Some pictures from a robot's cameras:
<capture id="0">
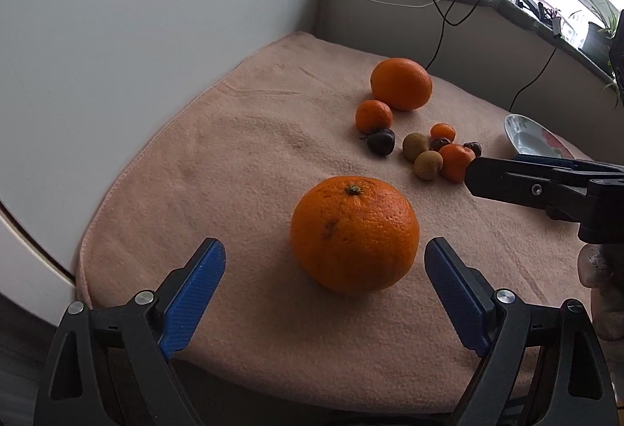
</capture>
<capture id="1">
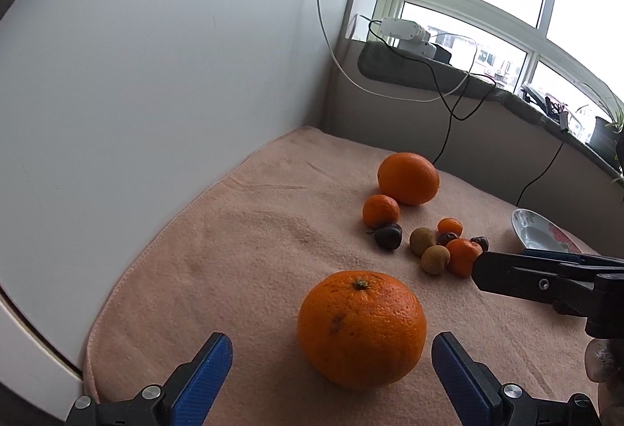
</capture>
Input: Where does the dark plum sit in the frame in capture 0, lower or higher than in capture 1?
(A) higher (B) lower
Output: A
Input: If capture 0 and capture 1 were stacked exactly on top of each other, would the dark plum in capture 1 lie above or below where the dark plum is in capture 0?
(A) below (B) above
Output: A
